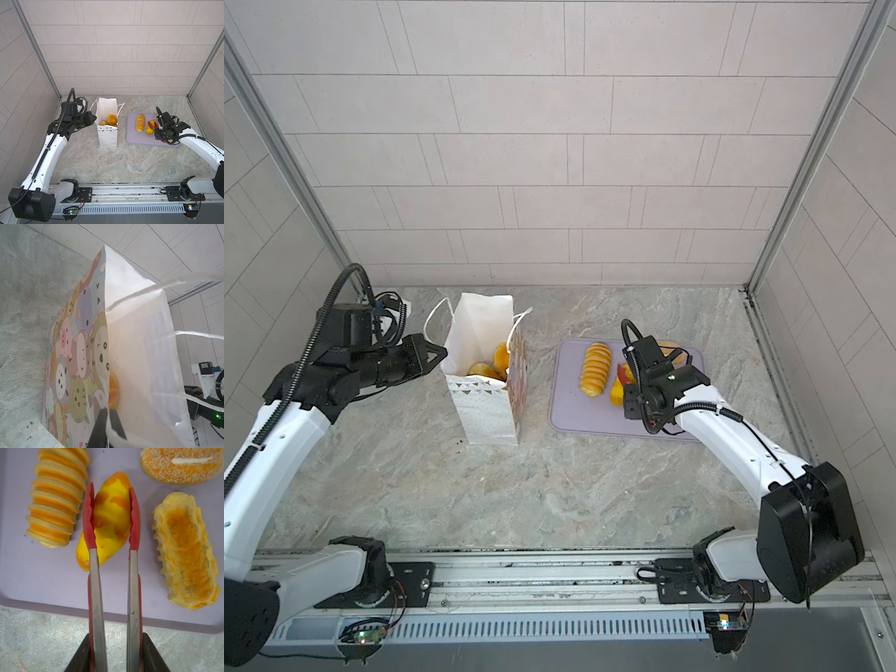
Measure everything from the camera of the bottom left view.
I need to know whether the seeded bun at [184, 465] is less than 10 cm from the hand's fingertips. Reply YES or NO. NO
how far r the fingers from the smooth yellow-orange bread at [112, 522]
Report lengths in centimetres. I estimate 11 cm.
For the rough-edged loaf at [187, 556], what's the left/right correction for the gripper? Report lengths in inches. About 4 in right.
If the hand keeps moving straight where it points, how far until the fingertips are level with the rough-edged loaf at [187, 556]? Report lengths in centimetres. Estimated 8 cm.
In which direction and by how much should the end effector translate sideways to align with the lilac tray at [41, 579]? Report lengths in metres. Approximately 0.12 m left.
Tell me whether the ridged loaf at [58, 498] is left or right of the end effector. Should be left.
